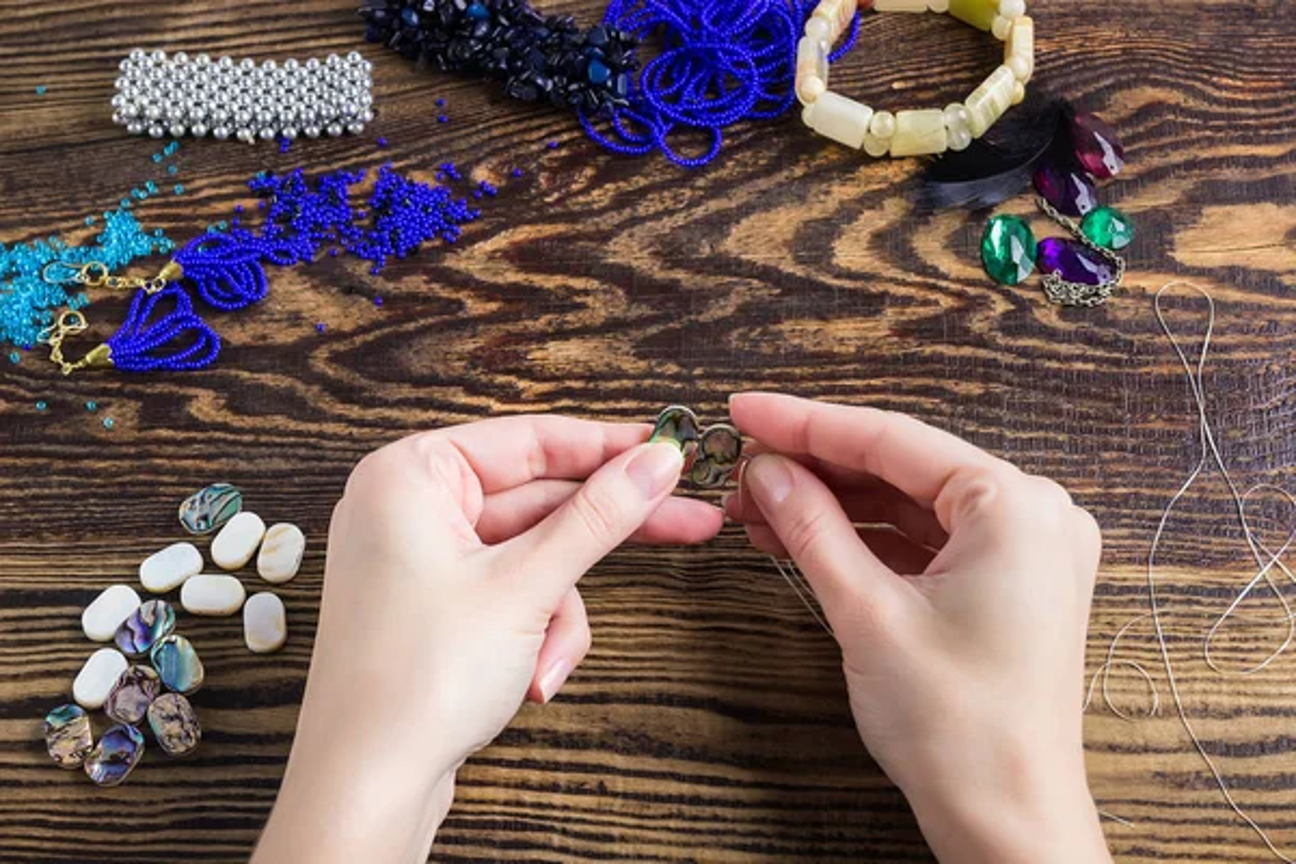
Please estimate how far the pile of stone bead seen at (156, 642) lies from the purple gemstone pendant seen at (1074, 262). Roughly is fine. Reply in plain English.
It comes to 0.32 meters.

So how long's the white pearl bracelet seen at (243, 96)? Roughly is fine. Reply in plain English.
It measures roughly 0.09 meters.

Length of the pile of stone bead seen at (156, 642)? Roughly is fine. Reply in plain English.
Somewhere around 0.10 meters.

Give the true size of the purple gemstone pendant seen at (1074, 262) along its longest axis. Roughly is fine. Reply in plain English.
0.03 meters.

